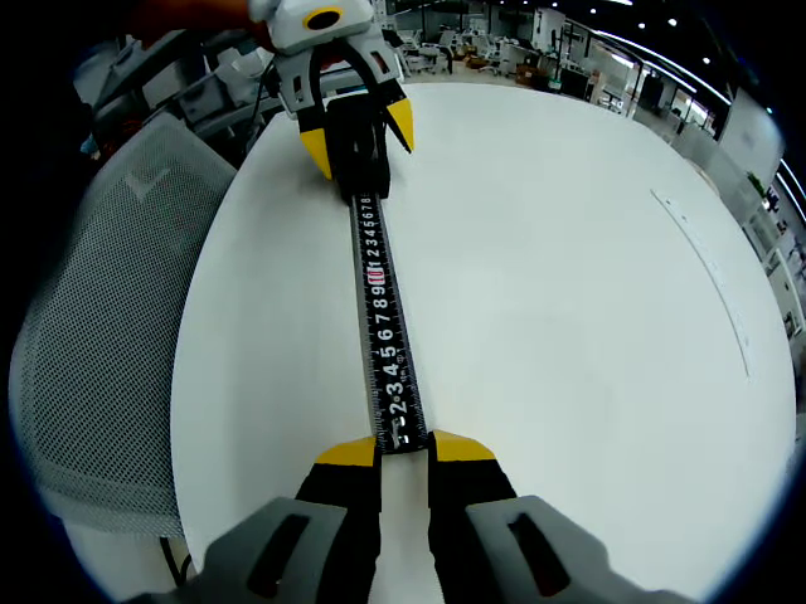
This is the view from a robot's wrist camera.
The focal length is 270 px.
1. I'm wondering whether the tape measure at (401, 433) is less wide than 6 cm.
Yes
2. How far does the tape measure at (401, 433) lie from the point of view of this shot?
Roughly 0.116 m
